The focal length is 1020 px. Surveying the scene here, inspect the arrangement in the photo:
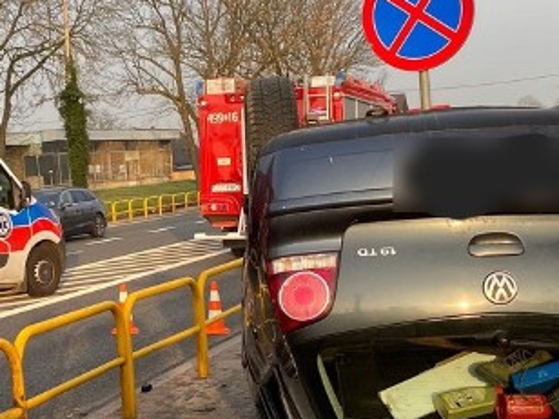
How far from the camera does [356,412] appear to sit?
12.6 feet

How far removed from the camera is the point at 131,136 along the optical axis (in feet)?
239

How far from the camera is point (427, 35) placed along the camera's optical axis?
682cm

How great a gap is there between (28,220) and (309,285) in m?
11.1

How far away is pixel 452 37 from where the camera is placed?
6.78 m

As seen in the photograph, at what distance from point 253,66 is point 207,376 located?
3761 cm

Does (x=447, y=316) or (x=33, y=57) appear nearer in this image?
(x=447, y=316)

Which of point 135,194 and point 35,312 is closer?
point 35,312

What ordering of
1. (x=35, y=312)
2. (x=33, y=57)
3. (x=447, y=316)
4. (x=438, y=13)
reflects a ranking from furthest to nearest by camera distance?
(x=33, y=57), (x=35, y=312), (x=438, y=13), (x=447, y=316)

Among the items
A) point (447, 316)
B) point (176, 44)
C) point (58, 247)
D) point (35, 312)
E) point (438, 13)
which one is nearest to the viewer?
point (447, 316)

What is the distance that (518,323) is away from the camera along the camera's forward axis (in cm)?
348

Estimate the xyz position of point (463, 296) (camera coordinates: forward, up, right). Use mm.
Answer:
(3460, -292, 611)

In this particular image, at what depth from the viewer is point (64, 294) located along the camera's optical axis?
1431cm

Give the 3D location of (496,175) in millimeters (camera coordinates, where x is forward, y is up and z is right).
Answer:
(3583, 115, 737)

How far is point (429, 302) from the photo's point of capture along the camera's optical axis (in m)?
3.46

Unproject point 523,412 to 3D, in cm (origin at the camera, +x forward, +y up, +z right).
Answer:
(369, -72, 86)

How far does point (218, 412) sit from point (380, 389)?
116 inches

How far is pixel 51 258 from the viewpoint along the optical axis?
47.4ft

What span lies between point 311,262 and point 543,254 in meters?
0.77

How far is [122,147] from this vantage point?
6607 centimetres

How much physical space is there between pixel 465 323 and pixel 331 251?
51cm

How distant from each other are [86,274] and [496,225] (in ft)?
47.1
